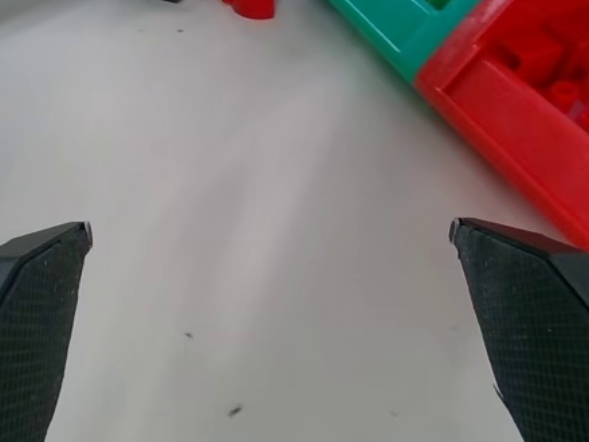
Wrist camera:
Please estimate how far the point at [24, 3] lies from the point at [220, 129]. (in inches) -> Straight line: 6.7 inches.
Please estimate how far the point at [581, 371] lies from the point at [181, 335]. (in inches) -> Straight line: 5.2 inches.
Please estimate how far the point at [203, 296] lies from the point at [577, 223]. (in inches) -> Straight line: 5.1 inches.
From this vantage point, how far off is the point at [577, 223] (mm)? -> Its depth is about 186 millimeters.
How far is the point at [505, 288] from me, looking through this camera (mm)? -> Looks like 89 millimeters.
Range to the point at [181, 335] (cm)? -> About 17.9 centimeters.
